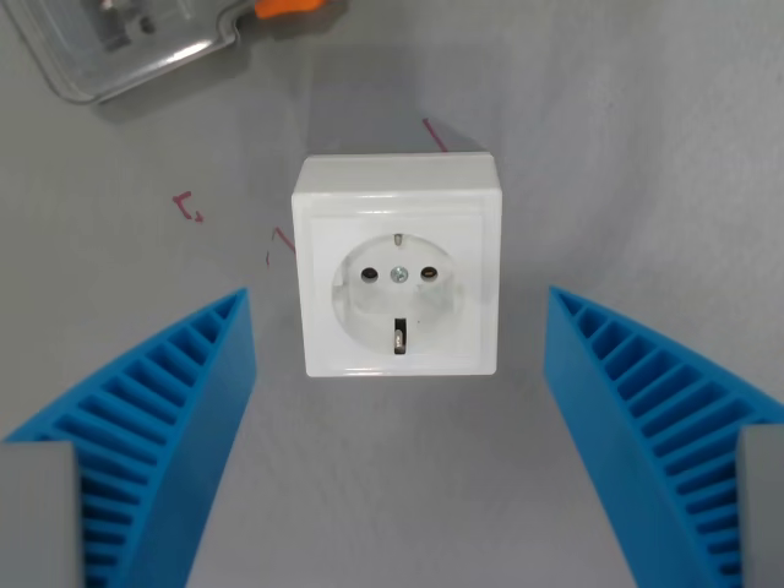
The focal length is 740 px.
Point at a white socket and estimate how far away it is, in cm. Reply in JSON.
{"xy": [398, 232], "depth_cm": 21.2}
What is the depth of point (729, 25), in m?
0.23
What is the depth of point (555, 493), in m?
0.31
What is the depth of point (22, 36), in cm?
21.6
